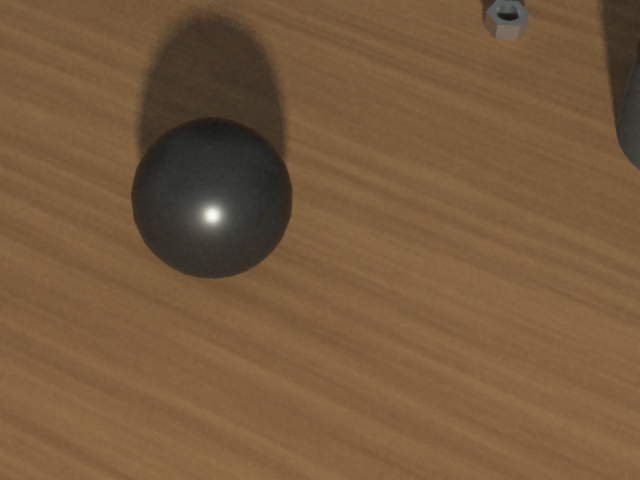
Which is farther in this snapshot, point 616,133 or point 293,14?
point 293,14

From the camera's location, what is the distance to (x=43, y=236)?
517 millimetres

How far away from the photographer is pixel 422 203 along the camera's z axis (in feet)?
1.753

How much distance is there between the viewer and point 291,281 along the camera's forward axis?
508 mm

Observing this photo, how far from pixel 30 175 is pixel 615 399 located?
0.764 ft

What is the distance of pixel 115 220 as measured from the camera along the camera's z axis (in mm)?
523

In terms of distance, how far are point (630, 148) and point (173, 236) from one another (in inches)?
7.50

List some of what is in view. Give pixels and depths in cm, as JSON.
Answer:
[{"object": "ball", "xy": [211, 198], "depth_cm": 46.6}]

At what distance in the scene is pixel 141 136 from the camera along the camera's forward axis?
552mm

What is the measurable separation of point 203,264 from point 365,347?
0.210 ft

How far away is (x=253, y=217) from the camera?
47.2 centimetres

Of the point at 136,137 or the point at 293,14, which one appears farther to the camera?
the point at 293,14

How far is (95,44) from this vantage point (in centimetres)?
58.4

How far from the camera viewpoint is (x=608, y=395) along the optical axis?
0.481 metres

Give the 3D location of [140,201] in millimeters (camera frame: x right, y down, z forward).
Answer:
(-61, -13, 478)

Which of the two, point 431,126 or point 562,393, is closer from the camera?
point 562,393

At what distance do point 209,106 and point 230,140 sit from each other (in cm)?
9.2

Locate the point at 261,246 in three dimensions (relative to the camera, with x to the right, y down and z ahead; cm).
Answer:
(-2.0, 0.2, 48.1)
